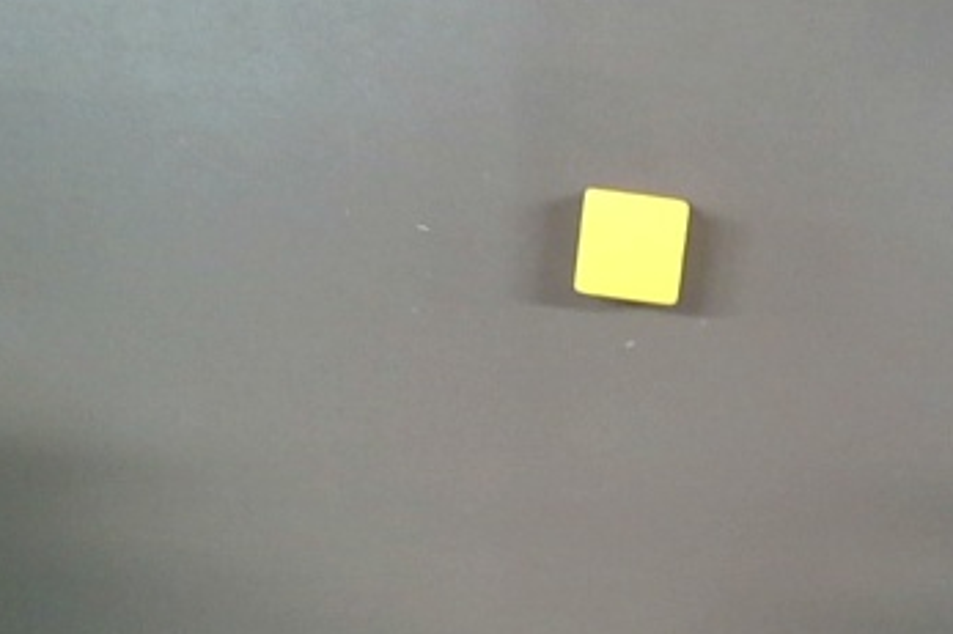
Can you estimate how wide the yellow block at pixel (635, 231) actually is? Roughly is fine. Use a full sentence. The estimated width of the yellow block at pixel (635, 231) is 5 centimetres.
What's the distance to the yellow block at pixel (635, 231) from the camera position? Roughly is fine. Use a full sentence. By my estimate, the yellow block at pixel (635, 231) is 50 centimetres from the camera.
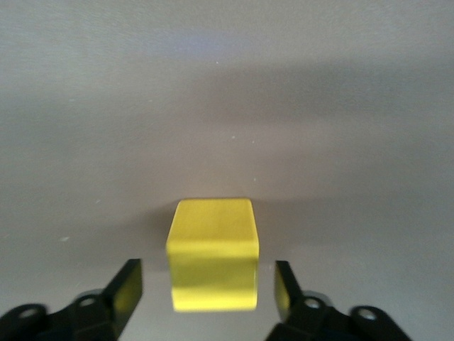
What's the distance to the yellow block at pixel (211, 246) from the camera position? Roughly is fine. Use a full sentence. By my estimate, the yellow block at pixel (211, 246) is 15 centimetres from the camera.
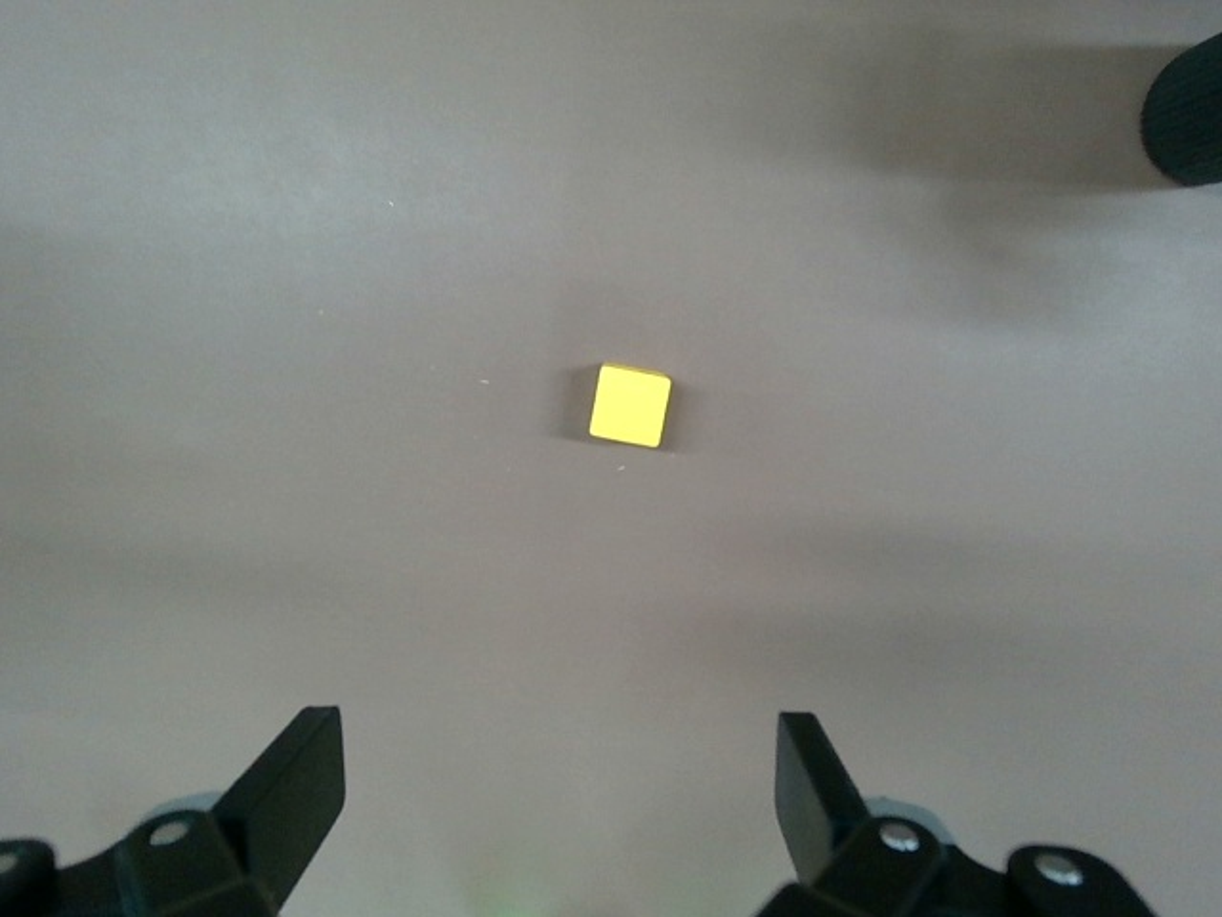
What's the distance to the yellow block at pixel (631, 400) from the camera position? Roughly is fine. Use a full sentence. By my estimate, the yellow block at pixel (631, 400) is 52 centimetres from the camera.
